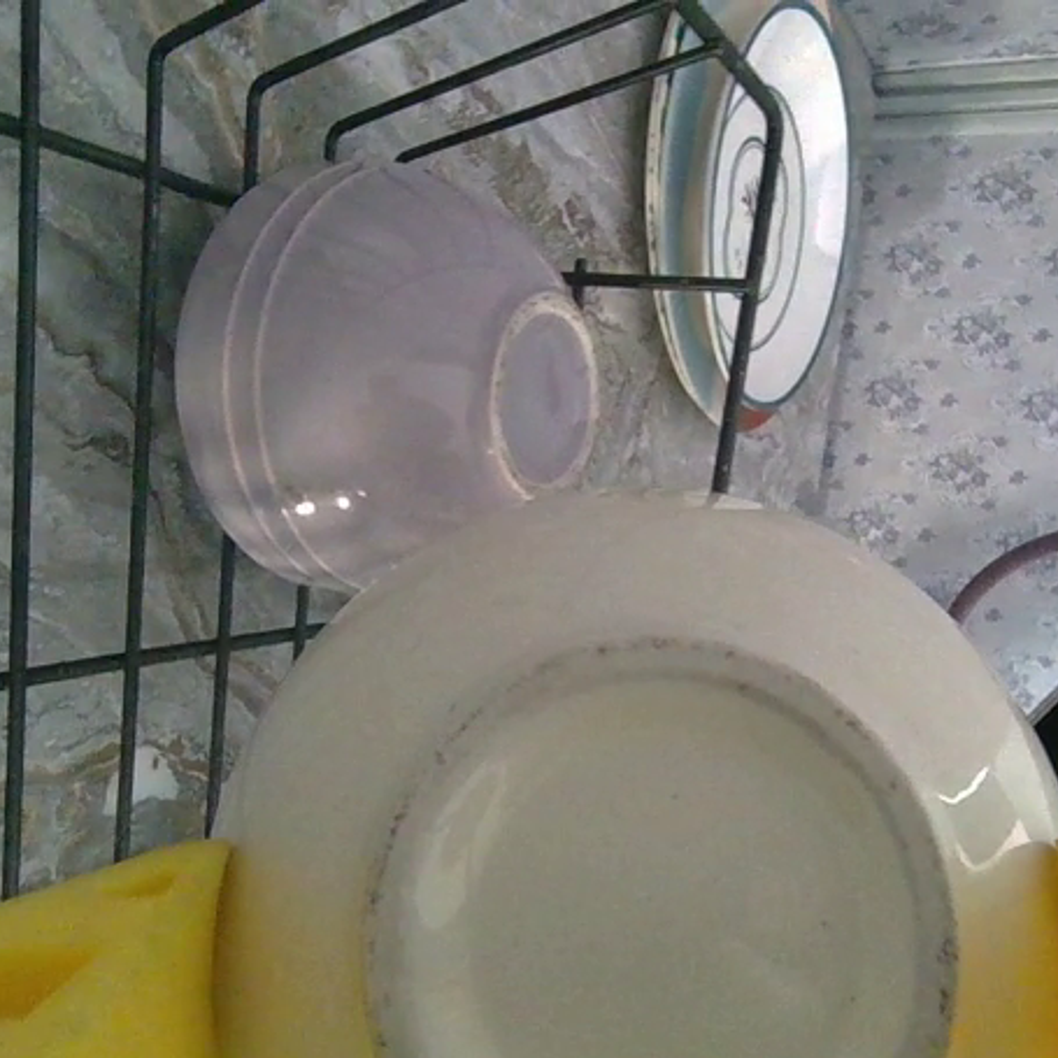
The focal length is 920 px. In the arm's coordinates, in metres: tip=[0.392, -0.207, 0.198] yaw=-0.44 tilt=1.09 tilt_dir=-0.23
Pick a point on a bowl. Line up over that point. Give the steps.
Bowl: at (617, 819)
Spot straight below the gripper: (638, 902)
Error right in the picture ≈ -0.013 m
Error up in the picture ≈ 0.017 m
Picture right, in the arm's axes = (cos(yaw), sin(yaw)) = (cos(-0.44), sin(-0.44)) = (0.905, -0.426)
Picture up, in the arm's axes = (-sin(yaw), cos(yaw)) = (0.426, 0.905)
Move = error right * picture right + error up * picture up = -0.013 * (0.905, -0.426) + 0.017 * (0.426, 0.905) = (-0.005, 0.021) m
New position = tip + move = (0.392, -0.207) + (-0.005, 0.021) = (0.387, -0.186) m
Distance to move = sqrt((-0.005)^2 + 0.021^2) = 0.022 m
Lined up already (within 0.02 m)? 0.022 >= 0.02, so no
